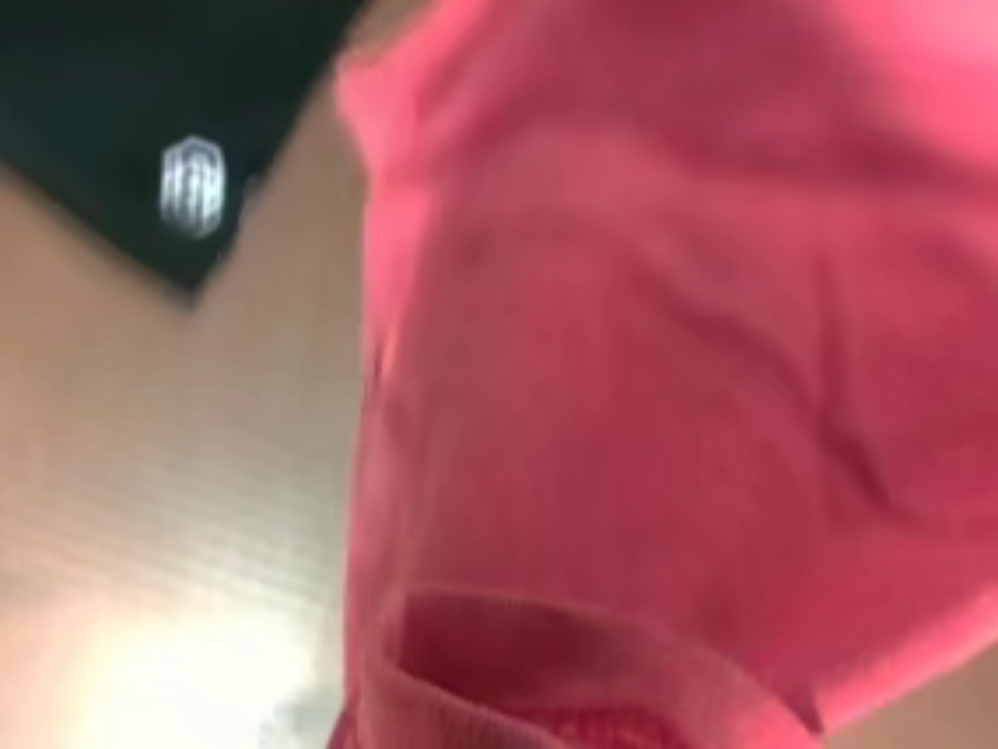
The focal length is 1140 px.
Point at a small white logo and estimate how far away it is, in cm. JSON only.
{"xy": [197, 180], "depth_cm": 33.8}
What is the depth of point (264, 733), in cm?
37.9
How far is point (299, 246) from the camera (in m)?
0.35
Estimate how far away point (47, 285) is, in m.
0.35
